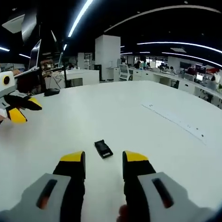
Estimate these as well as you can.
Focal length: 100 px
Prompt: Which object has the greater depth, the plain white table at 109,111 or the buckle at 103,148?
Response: The plain white table

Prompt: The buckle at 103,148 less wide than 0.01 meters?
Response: No

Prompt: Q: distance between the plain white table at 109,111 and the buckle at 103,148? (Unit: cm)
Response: 15.9 centimeters

